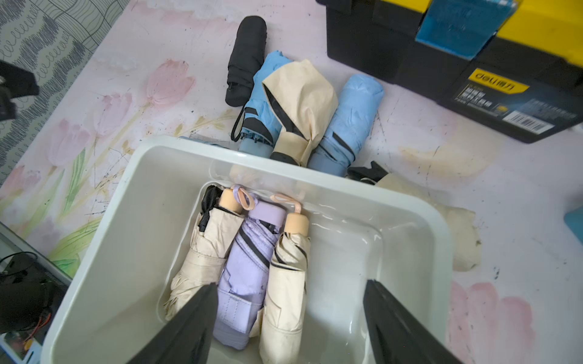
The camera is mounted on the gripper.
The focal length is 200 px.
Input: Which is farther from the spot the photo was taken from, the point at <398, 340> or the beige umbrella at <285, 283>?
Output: The beige umbrella at <285, 283>
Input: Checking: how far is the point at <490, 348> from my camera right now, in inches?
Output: 9.3 in
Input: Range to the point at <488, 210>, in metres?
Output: 0.274 m
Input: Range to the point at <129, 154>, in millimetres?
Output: 396 mm
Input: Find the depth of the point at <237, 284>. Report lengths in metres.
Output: 0.257 m
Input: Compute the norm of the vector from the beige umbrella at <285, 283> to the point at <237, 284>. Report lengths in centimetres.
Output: 7.1 cm
